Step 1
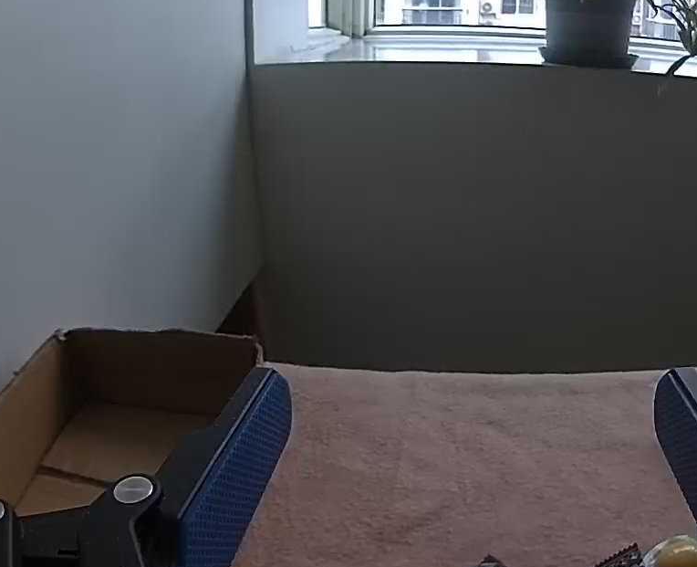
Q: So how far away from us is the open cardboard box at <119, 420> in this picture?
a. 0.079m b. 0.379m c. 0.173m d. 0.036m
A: b
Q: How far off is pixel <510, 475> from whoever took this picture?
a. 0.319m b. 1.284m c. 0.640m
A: a
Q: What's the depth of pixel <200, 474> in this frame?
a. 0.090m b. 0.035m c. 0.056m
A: a
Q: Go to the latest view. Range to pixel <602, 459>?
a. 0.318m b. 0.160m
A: a
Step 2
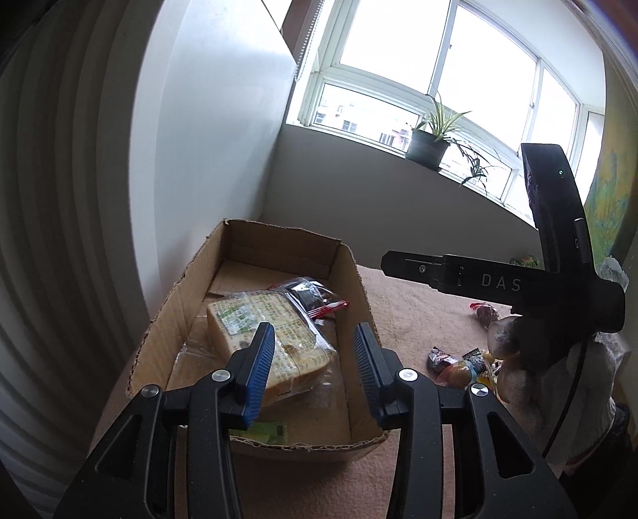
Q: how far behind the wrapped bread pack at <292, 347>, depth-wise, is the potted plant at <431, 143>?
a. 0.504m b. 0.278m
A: a
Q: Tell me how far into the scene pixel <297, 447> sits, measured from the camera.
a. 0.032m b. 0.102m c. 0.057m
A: b
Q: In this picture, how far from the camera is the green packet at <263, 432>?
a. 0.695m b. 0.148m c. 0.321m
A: b
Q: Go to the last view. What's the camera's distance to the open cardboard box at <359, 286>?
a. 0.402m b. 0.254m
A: b
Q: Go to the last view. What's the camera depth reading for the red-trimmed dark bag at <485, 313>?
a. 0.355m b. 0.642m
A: a
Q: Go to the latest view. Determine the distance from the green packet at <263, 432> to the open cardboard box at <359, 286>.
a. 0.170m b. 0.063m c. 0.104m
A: a
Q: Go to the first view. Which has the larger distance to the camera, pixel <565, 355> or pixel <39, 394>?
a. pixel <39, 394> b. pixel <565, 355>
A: b
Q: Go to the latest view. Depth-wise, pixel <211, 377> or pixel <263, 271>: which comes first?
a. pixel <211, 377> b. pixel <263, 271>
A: a
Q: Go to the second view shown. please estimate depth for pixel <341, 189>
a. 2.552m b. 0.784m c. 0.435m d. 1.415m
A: b
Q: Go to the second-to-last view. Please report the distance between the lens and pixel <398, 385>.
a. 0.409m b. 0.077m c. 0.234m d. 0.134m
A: a
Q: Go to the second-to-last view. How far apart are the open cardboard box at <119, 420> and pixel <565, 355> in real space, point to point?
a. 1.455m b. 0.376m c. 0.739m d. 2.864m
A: c
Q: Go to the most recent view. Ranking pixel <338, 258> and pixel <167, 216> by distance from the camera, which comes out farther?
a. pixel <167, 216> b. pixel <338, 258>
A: b
